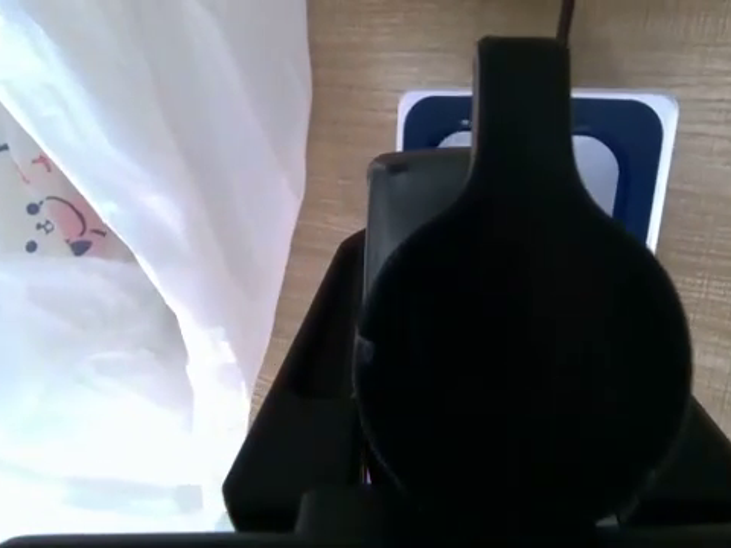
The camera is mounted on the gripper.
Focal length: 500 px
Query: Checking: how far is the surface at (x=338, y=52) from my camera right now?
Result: 26.6 cm or so.
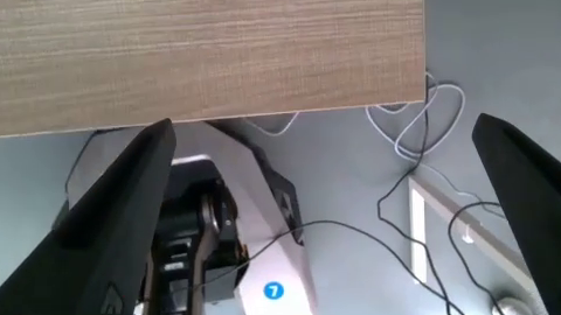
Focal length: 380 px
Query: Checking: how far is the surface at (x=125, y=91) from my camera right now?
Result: 31.9 cm or so.
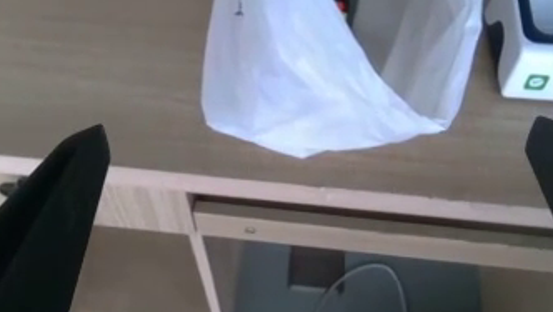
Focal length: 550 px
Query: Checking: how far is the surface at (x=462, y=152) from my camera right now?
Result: 45.2 cm or so.
